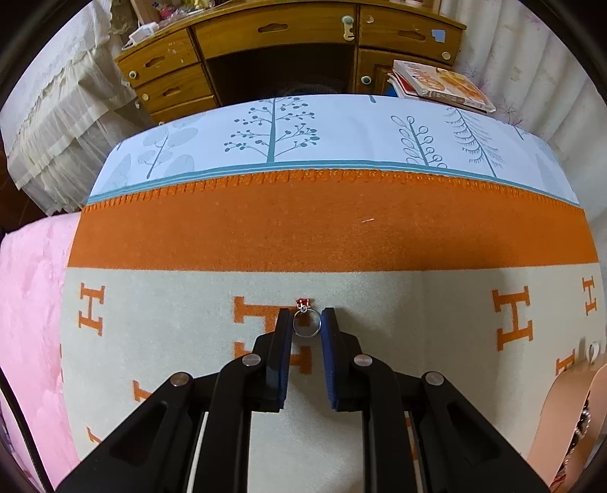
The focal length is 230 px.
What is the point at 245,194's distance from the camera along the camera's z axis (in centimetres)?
16.2

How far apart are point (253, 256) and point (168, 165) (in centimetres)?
13.7

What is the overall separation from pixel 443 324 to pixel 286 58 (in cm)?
97.2

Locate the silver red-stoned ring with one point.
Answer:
(305, 325)

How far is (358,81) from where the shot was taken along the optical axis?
1.990ft

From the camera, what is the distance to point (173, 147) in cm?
19.5

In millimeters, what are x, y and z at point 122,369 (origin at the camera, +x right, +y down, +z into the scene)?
(-138, 87, 124)

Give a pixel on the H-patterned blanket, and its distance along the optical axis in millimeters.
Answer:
(171, 315), 136 millimeters

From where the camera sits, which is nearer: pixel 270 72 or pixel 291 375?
pixel 291 375

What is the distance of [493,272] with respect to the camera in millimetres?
126

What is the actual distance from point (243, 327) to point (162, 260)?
0.266 ft

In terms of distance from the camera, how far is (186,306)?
0.452 feet

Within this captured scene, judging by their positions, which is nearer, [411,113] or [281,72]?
[411,113]

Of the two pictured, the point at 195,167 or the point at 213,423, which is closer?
the point at 213,423

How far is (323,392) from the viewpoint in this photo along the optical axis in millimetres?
115

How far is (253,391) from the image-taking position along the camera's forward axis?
0.068 m

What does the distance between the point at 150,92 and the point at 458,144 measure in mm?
1001

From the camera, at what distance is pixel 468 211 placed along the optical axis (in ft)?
0.472

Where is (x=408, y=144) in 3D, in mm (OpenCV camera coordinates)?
(93, -99, 171)
